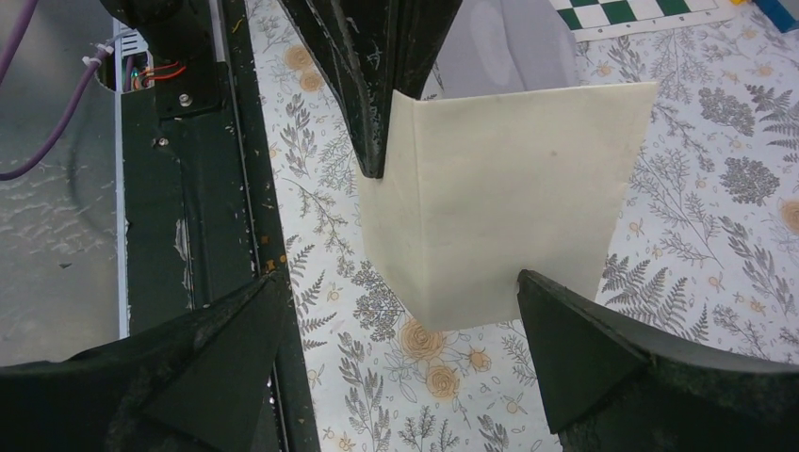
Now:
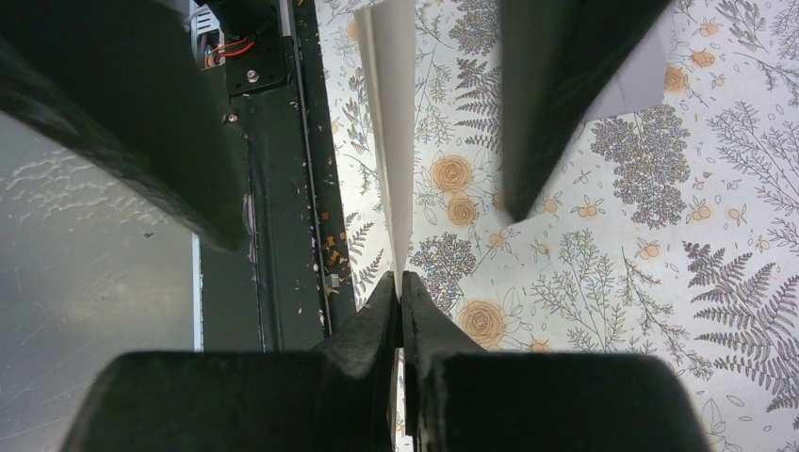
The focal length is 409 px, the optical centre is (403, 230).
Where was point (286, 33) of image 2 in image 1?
[221, 59]
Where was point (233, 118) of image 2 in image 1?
[164, 141]
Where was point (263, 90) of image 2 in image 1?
[196, 115]
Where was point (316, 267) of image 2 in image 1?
hidden
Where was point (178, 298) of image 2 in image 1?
[101, 332]
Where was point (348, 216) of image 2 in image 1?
[288, 238]
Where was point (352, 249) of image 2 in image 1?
[294, 271]
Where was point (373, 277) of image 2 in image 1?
[315, 298]
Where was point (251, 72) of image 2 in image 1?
[183, 96]
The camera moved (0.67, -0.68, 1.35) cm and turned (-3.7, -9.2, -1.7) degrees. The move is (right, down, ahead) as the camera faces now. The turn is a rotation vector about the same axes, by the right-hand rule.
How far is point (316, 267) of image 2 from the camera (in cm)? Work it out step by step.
Match in image 1: hidden, so can't triangulate
Estimated depth ~ 39.6 cm
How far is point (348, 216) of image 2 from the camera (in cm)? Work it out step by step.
Match in image 1: (288, 238)
Lens distortion: small
Without the rotation = (288, 238) rotated by (3.7, 9.2, 1.7) degrees = (357, 209)
Shift in x = 357 - 348 = 9 px, too small to triangulate
Estimated depth ~ 40.7 cm
